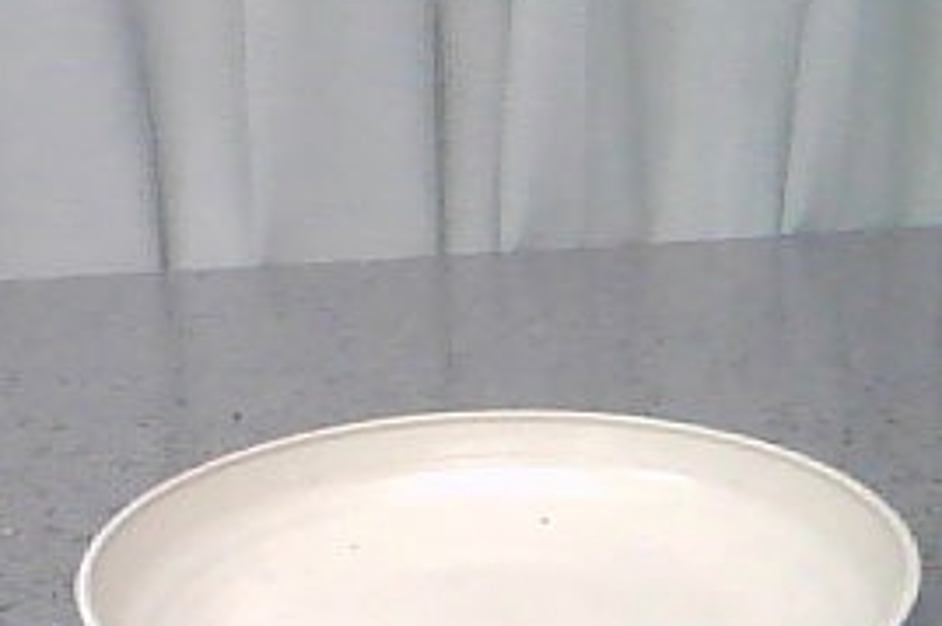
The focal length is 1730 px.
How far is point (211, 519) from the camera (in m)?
0.464
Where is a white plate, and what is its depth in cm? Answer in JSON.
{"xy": [520, 603], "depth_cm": 43.8}
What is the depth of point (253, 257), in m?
0.816
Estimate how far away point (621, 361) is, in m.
0.650
